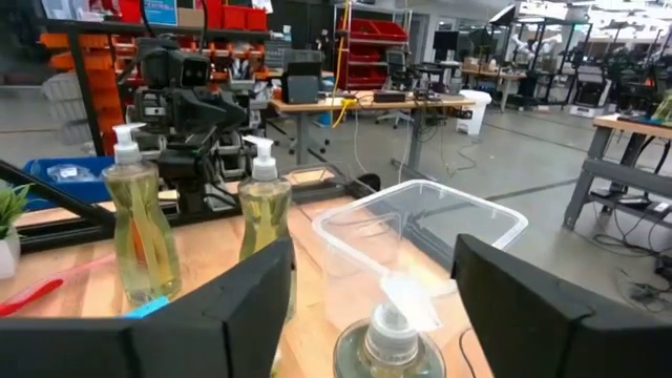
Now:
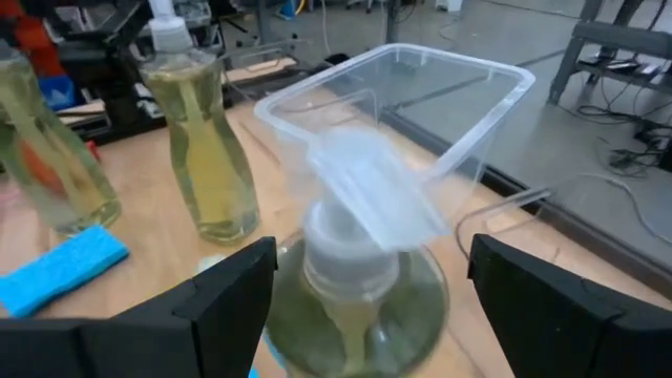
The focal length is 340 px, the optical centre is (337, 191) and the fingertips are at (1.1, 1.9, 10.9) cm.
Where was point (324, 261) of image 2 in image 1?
[379, 338]
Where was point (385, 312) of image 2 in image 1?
[407, 375]
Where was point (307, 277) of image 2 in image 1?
[366, 346]
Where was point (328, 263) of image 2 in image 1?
[381, 339]
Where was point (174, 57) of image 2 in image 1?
[264, 184]
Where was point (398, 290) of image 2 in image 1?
[416, 361]
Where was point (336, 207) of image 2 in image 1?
[390, 309]
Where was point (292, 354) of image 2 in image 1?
out of view
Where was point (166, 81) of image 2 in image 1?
[253, 198]
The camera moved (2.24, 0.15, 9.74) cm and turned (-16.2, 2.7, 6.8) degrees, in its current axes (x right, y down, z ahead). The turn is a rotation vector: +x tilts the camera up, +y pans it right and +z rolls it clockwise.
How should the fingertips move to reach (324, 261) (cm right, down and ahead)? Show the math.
Match in image 1: (379, 338)
Lens distortion: small
Corrected for the turn = (379, 338) rotated by (16.2, -2.7, -6.8) degrees = (371, 229)
Parallax in x = 371 - 324 = 47 px
Pixels from centre = 371 - 337 = 34 px
Depth = (focal length × move right - pixels from centre × move ahead) / parallax = (340 × 2.24 - 34 × 9.74) / 47 = (761.6 - 331.16) / 47 = 430.44 / 47 = 9.2 cm
Right of the camera = (x - centre x) × depth / focal length = (324 - 337) × 9.2 / 340 = -0.4 cm
Down from the camera = (y - centre y) × depth / focal length = (261 - 191) × 9.2 / 340 = 1.9 cm
Offset = (right, down, depth) - fingertips = (-0.4, 1.9, 9.2) - (1.1, 1.9, 10.9) = (-1.5, 0.0, -1.7) cm
Between the fingers? yes
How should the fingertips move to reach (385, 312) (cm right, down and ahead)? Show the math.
Match in image 1: (407, 375)
Lens distortion: small
Corrected for the turn = (407, 375) rotated by (16.2, -2.7, -6.8) degrees = (398, 256)
Parallax in y = 256 - 312 = -56 px
Pixels from centre = 256 - 191 = 65 px
Depth = (focal length × move down - pixels from centre × move ahead) / parallax = (340 × 0.15 - 65 × 9.74) / (-56) = (51 - 633.1) / (-56) = -582.1 / (-56) = 10.4 cm
Right of the camera = (x - centre x) × depth / focal length = (385 - 337) × 10.4 / 340 = 1.5 cm
Down from the camera = (y - centre y) × depth / focal length = (312 - 191) × 10.4 / 340 = 3.7 cm
Offset = (right, down, depth) - fingertips = (1.5, 3.7, 10.4) - (1.1, 1.9, 10.9) = (0.4, 1.8, -0.5) cm
Between the fingers? maybe
